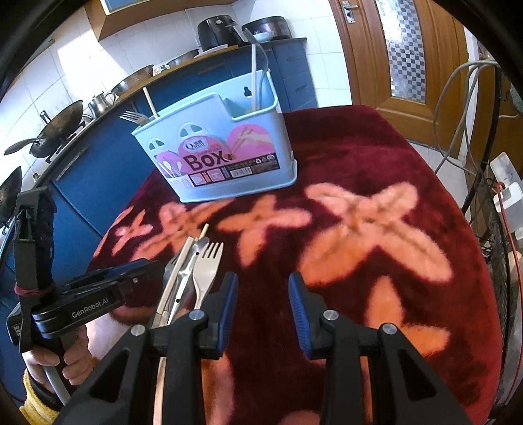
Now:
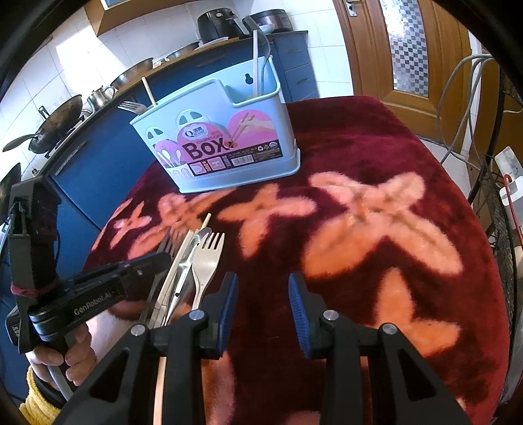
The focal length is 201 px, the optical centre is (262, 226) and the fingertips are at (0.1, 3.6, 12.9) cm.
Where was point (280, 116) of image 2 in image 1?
[277, 129]
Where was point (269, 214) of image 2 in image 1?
[266, 225]
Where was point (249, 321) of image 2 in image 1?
[248, 326]
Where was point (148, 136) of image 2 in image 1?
[150, 147]
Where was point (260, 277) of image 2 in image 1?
[257, 285]
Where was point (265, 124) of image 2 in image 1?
[263, 137]
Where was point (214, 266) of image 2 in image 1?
[213, 274]
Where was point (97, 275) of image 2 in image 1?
[94, 280]
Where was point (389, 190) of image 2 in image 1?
[382, 200]
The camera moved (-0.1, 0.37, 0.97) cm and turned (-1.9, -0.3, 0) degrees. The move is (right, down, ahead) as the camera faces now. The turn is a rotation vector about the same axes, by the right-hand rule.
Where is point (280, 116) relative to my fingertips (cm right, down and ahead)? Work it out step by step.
In image 1: (277, 129)
Lens distortion: too large to triangulate
Depth by eye ≈ 18.7 cm
Right of the camera ≈ 1.9 cm
Down from the camera ≈ -11.6 cm
From the fingertips = (right, down, depth) − fingertips = (1.9, -11.6, 18.7) − (0.1, 3.6, 12.9) = (1.8, -15.2, 5.8) cm
Between the fingers? no
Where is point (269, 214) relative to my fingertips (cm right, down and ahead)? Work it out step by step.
In image 1: (266, 225)
Lens distortion: small
With the camera's turn undone = (266, 225) rotated by (1.9, 0.3, 0) degrees = (267, 218)
Shift in y = 218 − 214 = 4 px, too small to triangulate
Depth by eye ≈ 19.6 cm
Right of the camera = (x − centre x) × depth ÷ focal length = (269 − 262) × 19.6 ÷ 201 = 0.7 cm
Down from the camera = (y − centre y) × depth ÷ focal length = (214 − 226) × 19.6 ÷ 201 = -1.2 cm
From the fingertips = (right, down, depth) − fingertips = (0.7, -1.2, 19.6) − (0.1, 3.6, 12.9) = (0.6, -4.8, 6.7) cm
Between the fingers? no
